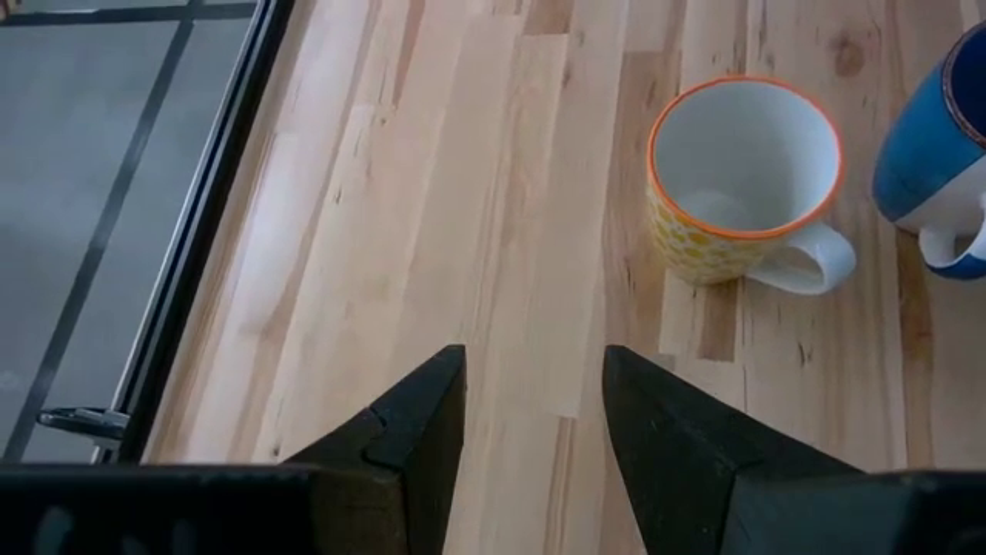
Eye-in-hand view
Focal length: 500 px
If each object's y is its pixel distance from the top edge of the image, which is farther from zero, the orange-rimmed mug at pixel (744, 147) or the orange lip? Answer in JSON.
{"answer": "the orange lip"}
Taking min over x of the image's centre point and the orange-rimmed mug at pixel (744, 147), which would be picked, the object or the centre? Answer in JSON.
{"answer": "the centre"}
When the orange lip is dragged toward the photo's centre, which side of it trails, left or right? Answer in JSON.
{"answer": "right"}
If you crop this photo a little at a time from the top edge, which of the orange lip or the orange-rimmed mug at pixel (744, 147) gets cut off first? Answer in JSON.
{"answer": "the orange-rimmed mug"}
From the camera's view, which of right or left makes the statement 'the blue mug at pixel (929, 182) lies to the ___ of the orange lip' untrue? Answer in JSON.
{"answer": "left"}
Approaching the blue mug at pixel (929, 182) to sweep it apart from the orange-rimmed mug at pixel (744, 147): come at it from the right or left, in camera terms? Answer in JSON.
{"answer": "left"}
